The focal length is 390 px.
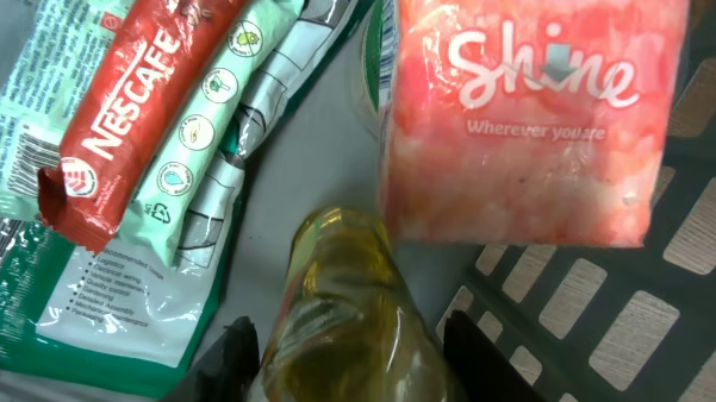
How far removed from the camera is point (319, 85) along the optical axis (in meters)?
0.163

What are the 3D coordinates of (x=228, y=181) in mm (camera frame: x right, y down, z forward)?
(-51, -8, 153)

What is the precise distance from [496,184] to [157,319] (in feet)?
0.546

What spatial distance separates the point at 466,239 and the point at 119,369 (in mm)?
183

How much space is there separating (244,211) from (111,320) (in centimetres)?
7.6

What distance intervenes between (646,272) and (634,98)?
65 mm

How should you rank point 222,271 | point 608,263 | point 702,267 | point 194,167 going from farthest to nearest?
point 222,271 > point 194,167 > point 608,263 > point 702,267

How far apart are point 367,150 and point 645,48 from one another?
117 millimetres

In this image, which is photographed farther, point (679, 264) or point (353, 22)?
point (353, 22)

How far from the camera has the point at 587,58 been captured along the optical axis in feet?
0.219

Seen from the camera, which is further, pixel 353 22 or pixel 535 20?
pixel 353 22

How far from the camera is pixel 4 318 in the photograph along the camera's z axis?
16.2 cm

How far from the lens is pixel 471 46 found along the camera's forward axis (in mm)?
67

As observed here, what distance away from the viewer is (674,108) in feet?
0.399

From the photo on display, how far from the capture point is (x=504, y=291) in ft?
0.504

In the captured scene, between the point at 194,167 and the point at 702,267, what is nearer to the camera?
the point at 702,267

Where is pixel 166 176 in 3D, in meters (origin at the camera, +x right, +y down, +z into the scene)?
(-0.069, -0.009, 0.139)

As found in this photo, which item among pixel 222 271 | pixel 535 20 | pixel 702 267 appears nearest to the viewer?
pixel 535 20

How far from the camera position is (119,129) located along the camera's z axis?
0.126 m

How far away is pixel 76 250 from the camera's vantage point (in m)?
0.162

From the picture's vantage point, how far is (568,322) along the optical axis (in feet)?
0.403

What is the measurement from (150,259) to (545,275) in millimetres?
163

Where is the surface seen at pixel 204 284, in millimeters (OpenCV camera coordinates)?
(-69, 37, 173)
